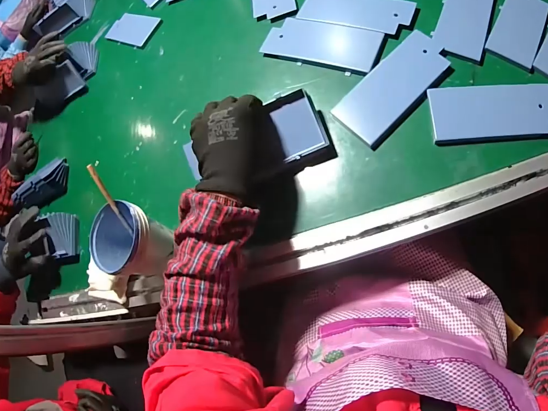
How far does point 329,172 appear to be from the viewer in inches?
16.75

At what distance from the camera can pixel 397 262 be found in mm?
479

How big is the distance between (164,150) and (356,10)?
38.4 cm

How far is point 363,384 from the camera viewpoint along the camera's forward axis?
230mm

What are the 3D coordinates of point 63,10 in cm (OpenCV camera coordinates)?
(-67.8, -55.1, 74.9)

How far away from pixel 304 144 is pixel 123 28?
600 millimetres

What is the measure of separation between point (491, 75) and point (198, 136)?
39.9cm

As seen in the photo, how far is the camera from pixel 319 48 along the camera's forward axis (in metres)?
0.464

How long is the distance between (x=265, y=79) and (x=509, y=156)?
14.56 inches

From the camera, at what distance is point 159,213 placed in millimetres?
512

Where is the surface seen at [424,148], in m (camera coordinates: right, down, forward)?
(0.186, -0.071, 0.385)

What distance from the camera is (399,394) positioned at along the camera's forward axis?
0.236 metres

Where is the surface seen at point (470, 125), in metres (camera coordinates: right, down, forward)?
(0.241, -0.098, 0.358)

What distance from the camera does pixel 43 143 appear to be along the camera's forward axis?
0.743 meters

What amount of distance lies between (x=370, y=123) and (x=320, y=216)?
5.34 inches

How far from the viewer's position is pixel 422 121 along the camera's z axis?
0.388m

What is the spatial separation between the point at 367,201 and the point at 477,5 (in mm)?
368

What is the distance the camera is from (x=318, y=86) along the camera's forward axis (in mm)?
455
